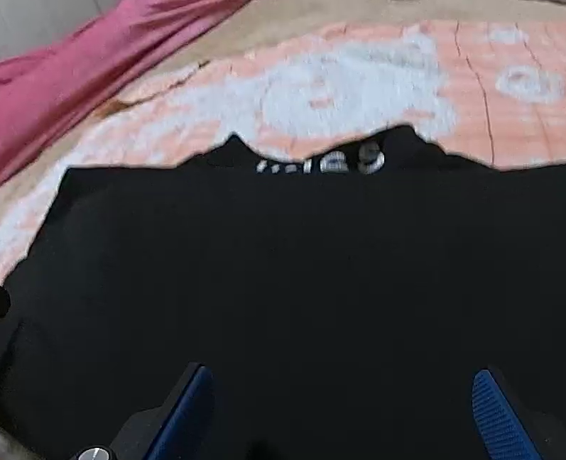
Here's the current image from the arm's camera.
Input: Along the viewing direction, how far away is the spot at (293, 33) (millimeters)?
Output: The depth is 678 millimeters.
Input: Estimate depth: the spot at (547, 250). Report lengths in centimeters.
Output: 17.1 centimeters or so.
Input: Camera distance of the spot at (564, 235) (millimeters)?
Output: I'd estimate 171 millimeters.
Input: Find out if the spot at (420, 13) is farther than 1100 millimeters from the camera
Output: no
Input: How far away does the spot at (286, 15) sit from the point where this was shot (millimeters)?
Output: Its depth is about 826 millimeters.
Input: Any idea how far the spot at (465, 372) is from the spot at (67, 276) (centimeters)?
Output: approx 24.7 centimeters
